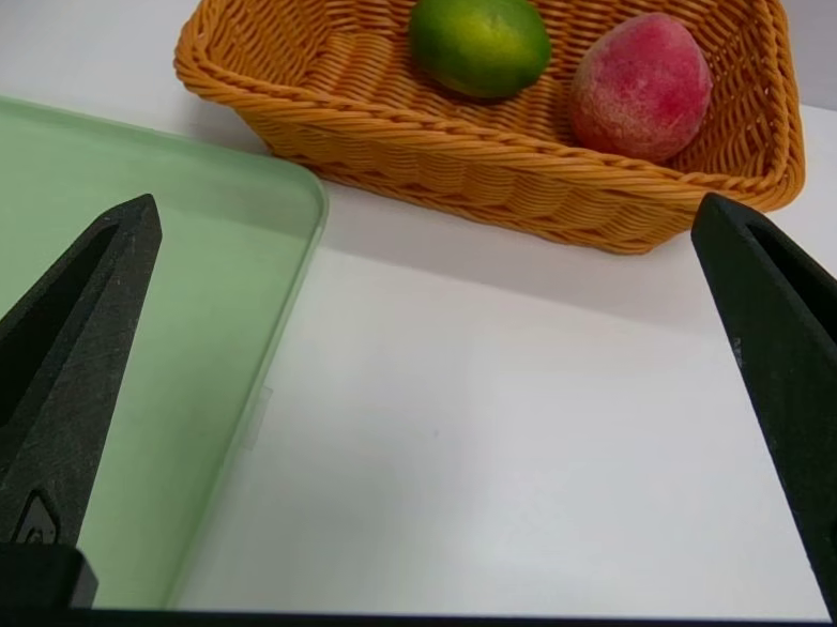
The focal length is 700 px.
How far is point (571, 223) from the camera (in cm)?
35.4
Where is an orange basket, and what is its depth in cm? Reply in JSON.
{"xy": [289, 52], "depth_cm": 42.3}
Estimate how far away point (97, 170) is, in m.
0.393
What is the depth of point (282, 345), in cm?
33.4
